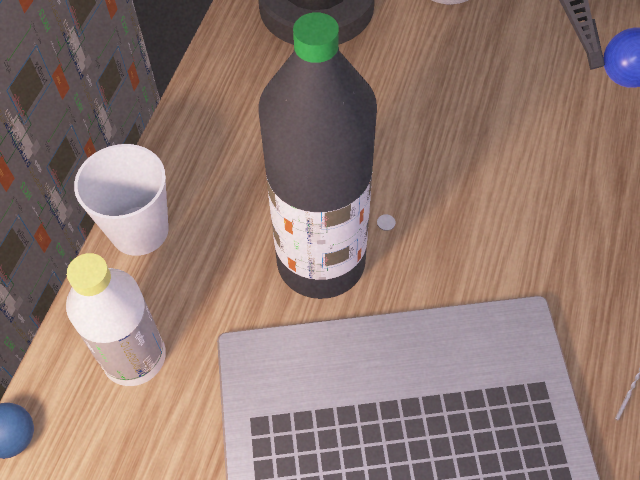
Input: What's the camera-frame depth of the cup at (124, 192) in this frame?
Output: 808 mm
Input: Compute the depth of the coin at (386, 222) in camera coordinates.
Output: 818 mm
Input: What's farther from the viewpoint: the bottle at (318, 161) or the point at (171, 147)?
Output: the point at (171, 147)
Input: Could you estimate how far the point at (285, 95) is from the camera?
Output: 564 mm
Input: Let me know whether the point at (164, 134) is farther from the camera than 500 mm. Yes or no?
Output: yes
